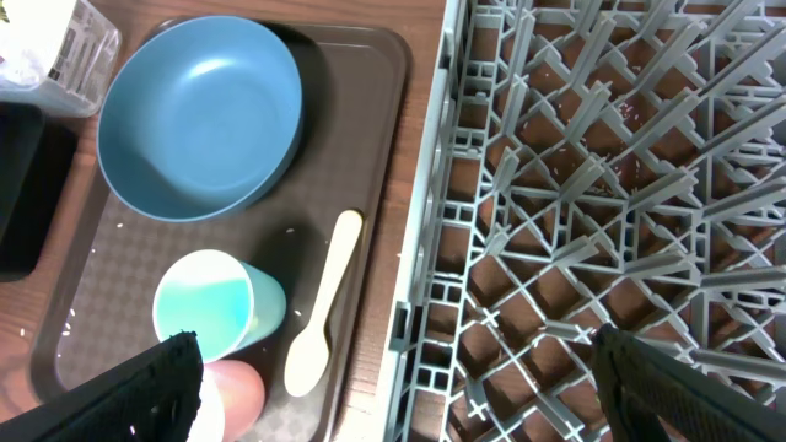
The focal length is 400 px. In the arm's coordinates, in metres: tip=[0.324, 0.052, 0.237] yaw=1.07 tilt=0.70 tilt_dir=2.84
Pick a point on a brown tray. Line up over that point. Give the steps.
Brown tray: at (127, 247)
Going straight down, the gripper lands at: (437, 337)
Gap right in the picture ≈ -0.303 m
Gap up in the picture ≈ 0.079 m
Picture right, in the arm's axes = (cos(yaw), sin(yaw)) = (cos(1.07), sin(1.07)) = (0.480, 0.877)
Picture up, in the arm's axes = (-sin(yaw), cos(yaw)) = (-0.877, 0.480)
Move = gap right * picture right + gap up * picture up = -0.303 * (0.480, 0.877) + 0.079 * (-0.877, 0.480) = (-0.215, -0.228) m
New position = tip + move = (0.324, 0.052) + (-0.215, -0.228) = (0.109, -0.176) m
Length of the move = sqrt((-0.215)^2 + (-0.228)^2) = 0.313 m
Lined up before moving (within 0.02 m)? 0.313 >= 0.02, so no
